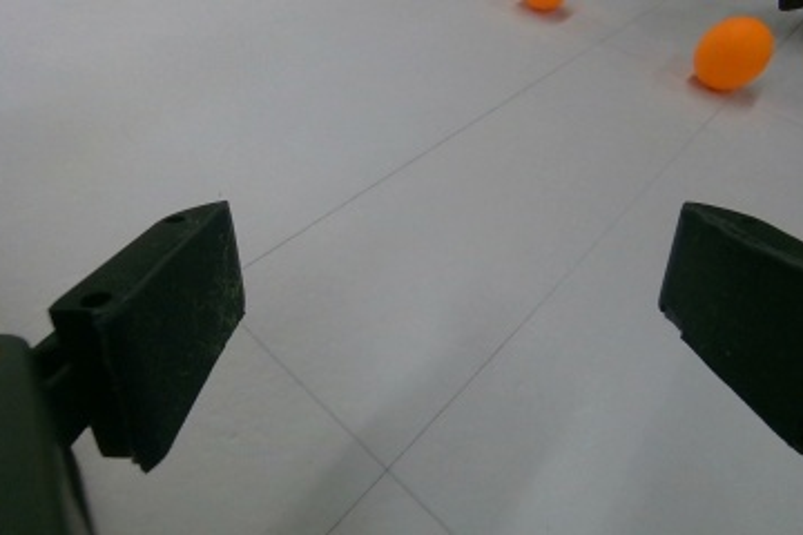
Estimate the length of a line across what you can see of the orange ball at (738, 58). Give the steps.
Real span ≈ 3.7 cm
Edges: (710, 30), (754, 74)
Span in the image = sqrt((754 - 710)^2 + (74 - 30)^2) = 62 px
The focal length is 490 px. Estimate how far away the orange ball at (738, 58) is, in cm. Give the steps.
Depth = focal length * real span / span in the image = 490 * 3.7 / 62 = 29.2 cm
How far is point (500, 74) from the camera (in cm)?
29.4
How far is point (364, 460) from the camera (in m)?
0.144
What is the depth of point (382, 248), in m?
0.197
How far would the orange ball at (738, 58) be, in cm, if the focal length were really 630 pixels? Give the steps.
Depth = focal length * real span / span in the image = 630 * 3.7 / 62 = 37.6 cm
